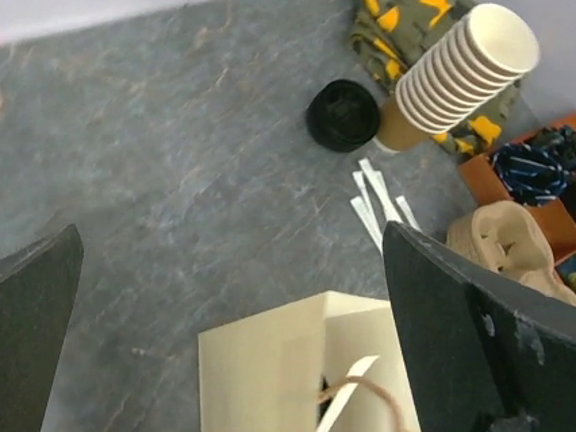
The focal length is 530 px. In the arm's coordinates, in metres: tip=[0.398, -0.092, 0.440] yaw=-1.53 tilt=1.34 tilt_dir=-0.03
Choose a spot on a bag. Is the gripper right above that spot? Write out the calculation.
Bag: pixel (265, 362)
Where the gripper would land: (107, 370)
Offset right in the image ≈ 0.099 m
Offset up in the image ≈ -0.007 m
Image right, in the arm's axes = (cos(yaw), sin(yaw)) = (cos(-1.53), sin(-1.53)) = (0.041, -0.999)
Image up, in the arm's axes = (-sin(yaw), cos(yaw)) = (0.999, 0.041)
Move = offset right × image right + offset up × image up = 0.099 × (0.041, -0.999) + (-0.007) × (0.999, 0.041) = (-0.003, -0.099) m
New position = tip + move = (0.398, -0.092) + (-0.003, -0.099) = (0.395, -0.191) m
Distance to move = √((-0.003)² + (-0.099)²) = 0.099 m
Lined up (within 0.02 m)? 0.099 ≥ 0.02, so no
